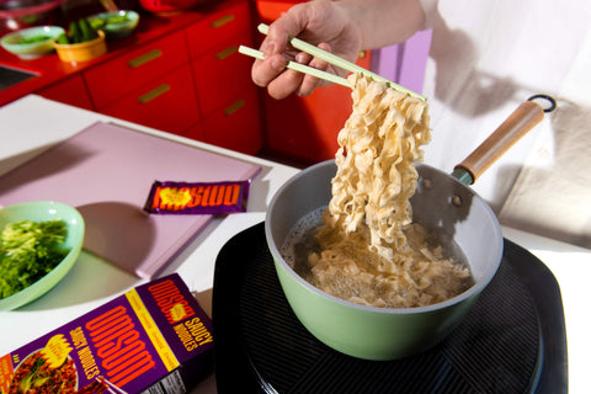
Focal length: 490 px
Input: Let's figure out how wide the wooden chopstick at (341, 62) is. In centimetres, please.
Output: Probably around 0.7 cm.
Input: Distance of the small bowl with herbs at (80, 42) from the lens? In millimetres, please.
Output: That's 1077 mm.
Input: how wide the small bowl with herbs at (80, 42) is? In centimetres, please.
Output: About 10.9 cm, judging by the image.
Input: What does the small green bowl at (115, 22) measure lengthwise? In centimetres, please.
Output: close to 11.6 cm
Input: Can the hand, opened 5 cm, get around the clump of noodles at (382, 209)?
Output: nope
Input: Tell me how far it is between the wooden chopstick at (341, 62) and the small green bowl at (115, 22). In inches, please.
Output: approx 36.8 in
